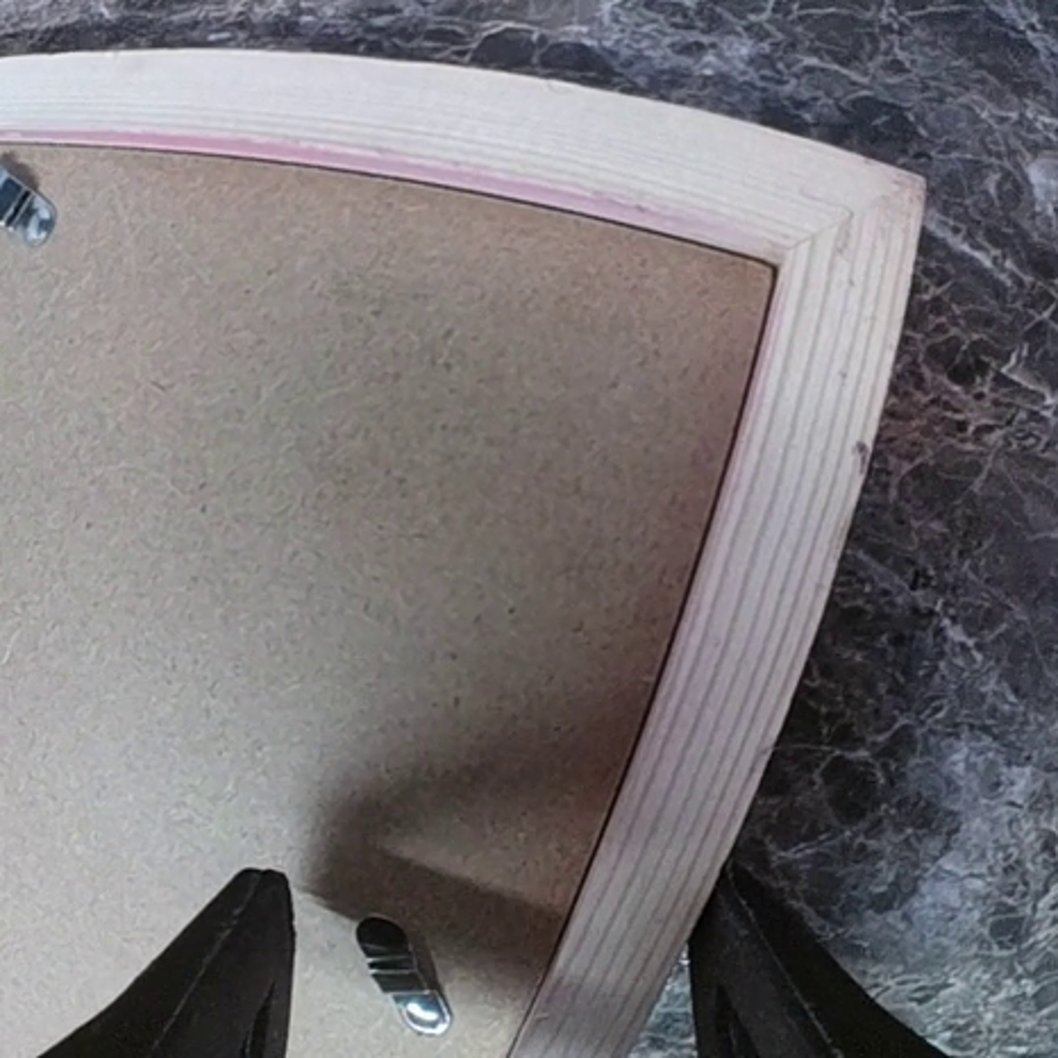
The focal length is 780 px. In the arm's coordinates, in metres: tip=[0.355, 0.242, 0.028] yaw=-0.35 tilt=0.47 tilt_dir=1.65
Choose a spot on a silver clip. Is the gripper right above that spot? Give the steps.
Silver clip: at (396, 966)
Where the gripper would land: (509, 866)
Gap right in the image: about -0.017 m
Gap up in the image: about -0.018 m
Image right, in the arm's axes = (cos(yaw), sin(yaw)) = (cos(-0.35), sin(-0.35)) = (0.939, -0.343)
Image up, in the arm's axes = (-sin(yaw), cos(yaw)) = (0.343, 0.939)
Move = gap right * image right + gap up * image up = -0.017 * (0.939, -0.343) + (-0.018) * (0.343, 0.939) = (-0.022, -0.011) m
Target = tip + move = (0.355, 0.242) + (-0.022, -0.011) = (0.333, 0.231) m
Length of the move = sqrt((-0.022)^2 + (-0.011)^2) = 0.025 m
Lined up (within 0.02 m)? 0.025 >= 0.02, so no
